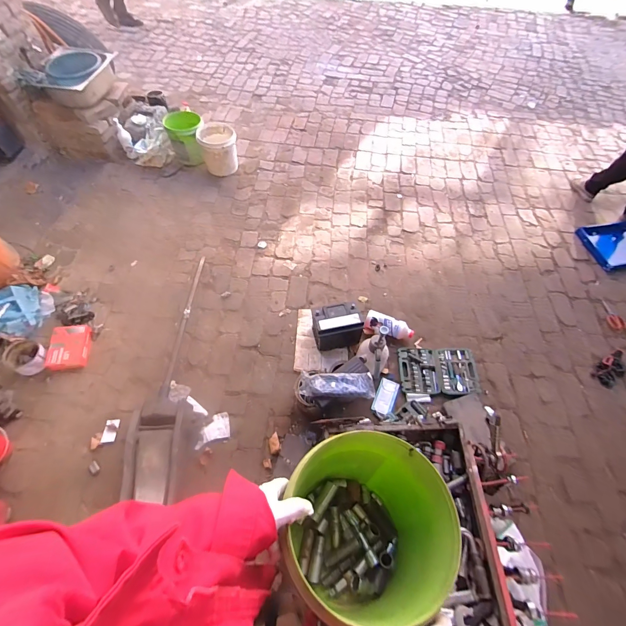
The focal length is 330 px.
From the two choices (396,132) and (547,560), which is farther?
(396,132)

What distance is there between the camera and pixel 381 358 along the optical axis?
1.43 meters

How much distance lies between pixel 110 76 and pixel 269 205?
125.1 centimetres

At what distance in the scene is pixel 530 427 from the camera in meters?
1.50

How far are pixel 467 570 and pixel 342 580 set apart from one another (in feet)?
0.96

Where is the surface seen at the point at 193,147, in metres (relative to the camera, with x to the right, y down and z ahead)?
(-0.782, -1.089, 2.271)

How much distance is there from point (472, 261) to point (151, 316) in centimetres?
177.9

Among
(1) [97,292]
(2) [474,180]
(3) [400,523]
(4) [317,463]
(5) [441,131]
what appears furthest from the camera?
(5) [441,131]

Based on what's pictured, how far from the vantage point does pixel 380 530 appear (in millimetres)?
671

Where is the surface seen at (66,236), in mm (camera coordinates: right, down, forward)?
(-1438, -443, 2025)

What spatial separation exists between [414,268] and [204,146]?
60.24 inches

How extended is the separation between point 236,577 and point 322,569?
13.32 inches

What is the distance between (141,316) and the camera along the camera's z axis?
69.80 inches

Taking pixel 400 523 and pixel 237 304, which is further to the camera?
pixel 237 304

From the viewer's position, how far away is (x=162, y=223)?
6.872 feet

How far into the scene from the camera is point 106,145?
2.35m

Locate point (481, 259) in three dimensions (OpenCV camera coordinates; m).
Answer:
(0.953, -0.299, 1.830)

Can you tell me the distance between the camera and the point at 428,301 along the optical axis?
177.6 centimetres

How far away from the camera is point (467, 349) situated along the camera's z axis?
62.96 inches

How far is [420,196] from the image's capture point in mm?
2145

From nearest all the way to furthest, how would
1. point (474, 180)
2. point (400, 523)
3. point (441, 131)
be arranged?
1. point (400, 523)
2. point (474, 180)
3. point (441, 131)

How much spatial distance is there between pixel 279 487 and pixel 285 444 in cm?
98.8

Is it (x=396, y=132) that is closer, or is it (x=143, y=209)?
(x=143, y=209)
